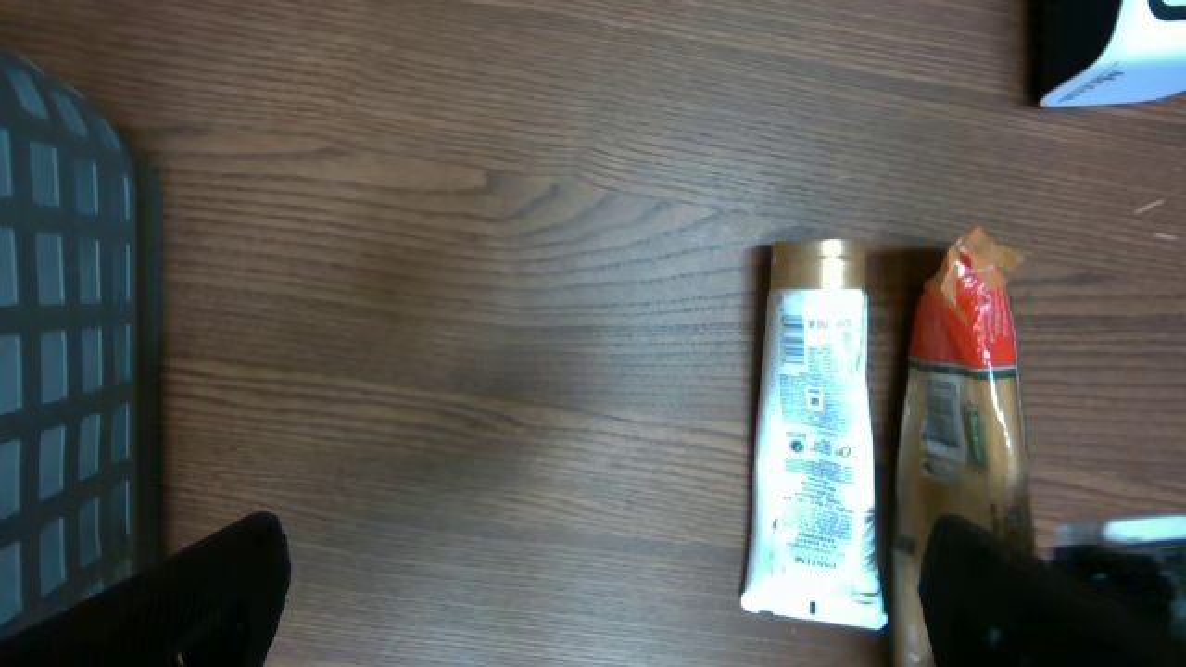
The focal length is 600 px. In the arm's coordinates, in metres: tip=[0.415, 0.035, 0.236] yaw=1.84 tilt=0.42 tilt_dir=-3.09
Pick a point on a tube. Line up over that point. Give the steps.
Tube: pixel (812, 582)
Going straight down, the gripper lands at: (552, 377)
Offset right in the picture ≈ 0.139 m
Offset up in the picture ≈ -0.107 m
Picture right, in the arm's axes = (cos(yaw), sin(yaw)) = (cos(1.84), sin(1.84)) = (-0.266, 0.964)
Picture up, in the arm's axes = (-sin(yaw), cos(yaw)) = (-0.964, -0.266)
Move = offset right * picture right + offset up * picture up = 0.139 * (-0.266, 0.964) + (-0.107) * (-0.964, -0.266) = (0.066, 0.162) m
Goal = tip + move = (0.415, 0.035) + (0.066, 0.162) = (0.481, 0.197) m
Distance to move = sqrt(0.066^2 + 0.162^2) = 0.175 m
Lined up to begin with (within 0.02 m)? 0.175 >= 0.02, so no
